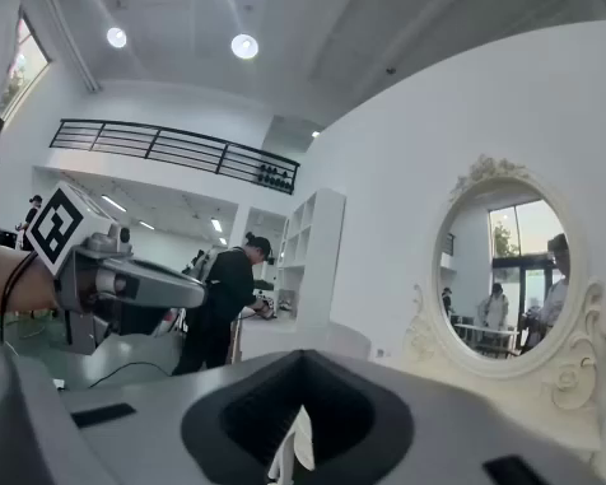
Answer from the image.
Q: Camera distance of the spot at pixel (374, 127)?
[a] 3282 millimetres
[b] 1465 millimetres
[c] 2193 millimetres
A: b
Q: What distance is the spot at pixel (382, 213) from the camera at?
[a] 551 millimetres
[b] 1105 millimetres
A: b
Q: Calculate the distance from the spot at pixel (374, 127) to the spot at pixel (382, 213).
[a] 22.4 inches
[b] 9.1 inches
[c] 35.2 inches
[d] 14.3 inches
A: c
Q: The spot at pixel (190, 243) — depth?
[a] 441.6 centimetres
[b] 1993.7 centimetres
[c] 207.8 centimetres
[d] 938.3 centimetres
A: a
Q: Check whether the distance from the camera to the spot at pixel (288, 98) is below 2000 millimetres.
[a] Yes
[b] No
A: b
